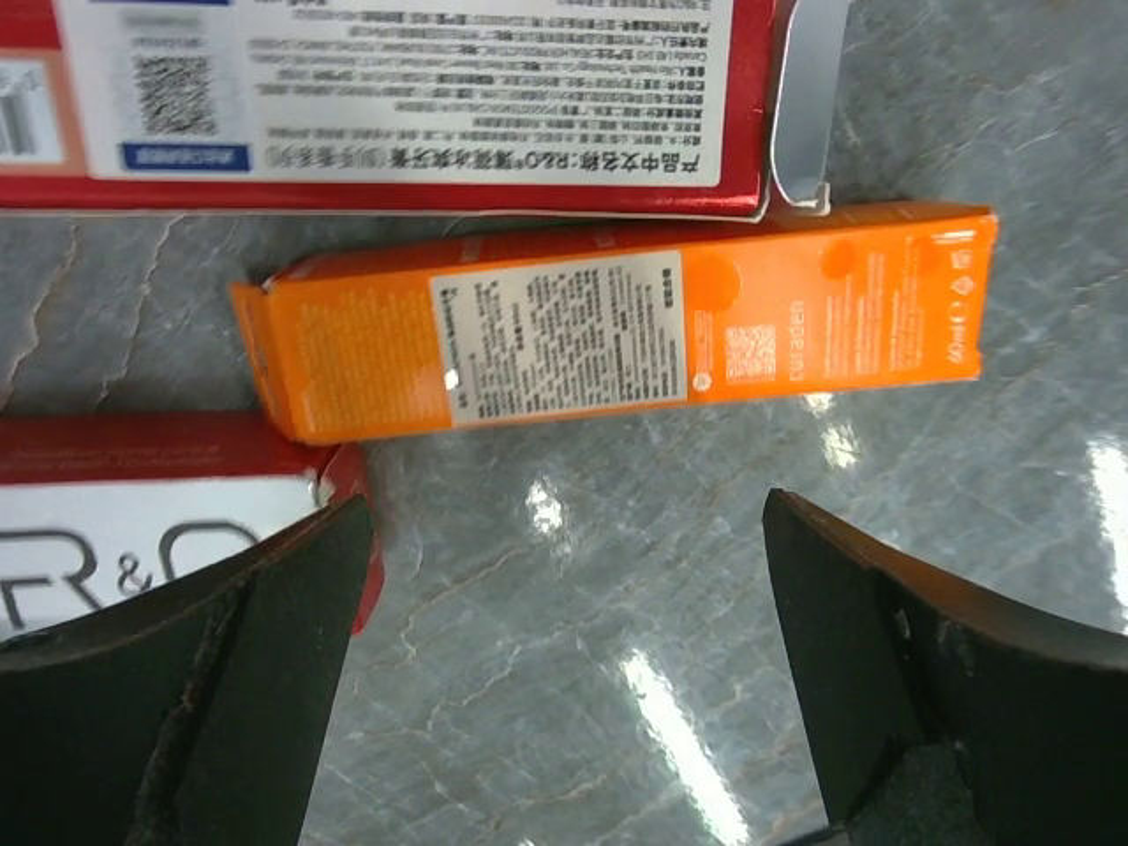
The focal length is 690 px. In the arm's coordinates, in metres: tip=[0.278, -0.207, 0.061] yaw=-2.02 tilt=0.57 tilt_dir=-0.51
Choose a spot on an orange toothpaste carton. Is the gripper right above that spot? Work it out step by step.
Orange toothpaste carton: pixel (550, 325)
Going straight down, the gripper lands at: (561, 438)
Offset right in the picture ≈ -0.003 m
Offset up in the picture ≈ 0.038 m
Picture right, in the arm's axes = (cos(yaw), sin(yaw)) = (cos(-2.02), sin(-2.02)) = (-0.434, -0.901)
Picture up, in the arm's axes = (-sin(yaw), cos(yaw)) = (0.901, -0.434)
Move = offset right × picture right + offset up × picture up = -0.003 × (-0.434, -0.901) + 0.038 × (0.901, -0.434) = (0.036, -0.014) m
Goal = tip + move = (0.278, -0.207) + (0.036, -0.014) = (0.314, -0.221) m
Length of the move = √(0.036² + (-0.014)²) = 0.039 m
Lined up (within 0.02 m)? 0.039 ≥ 0.02, so no
